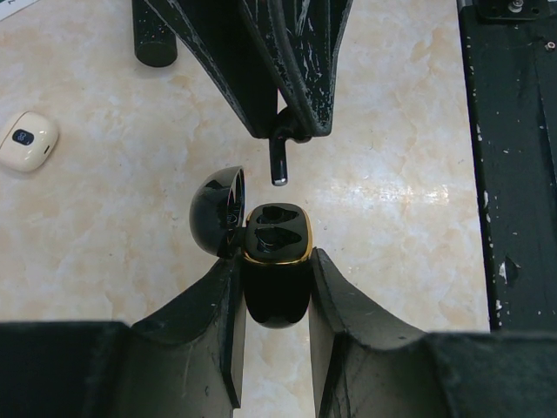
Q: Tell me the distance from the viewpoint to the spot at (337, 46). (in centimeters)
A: 12.6 centimeters.
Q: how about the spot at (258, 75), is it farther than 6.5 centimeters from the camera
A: Yes.
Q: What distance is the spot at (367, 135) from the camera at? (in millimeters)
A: 349 millimeters.
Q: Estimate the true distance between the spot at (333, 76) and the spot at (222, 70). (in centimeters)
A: 3.8 centimeters.
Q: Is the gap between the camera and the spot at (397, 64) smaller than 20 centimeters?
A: No.
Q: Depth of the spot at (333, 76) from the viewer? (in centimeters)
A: 12.9 centimeters.
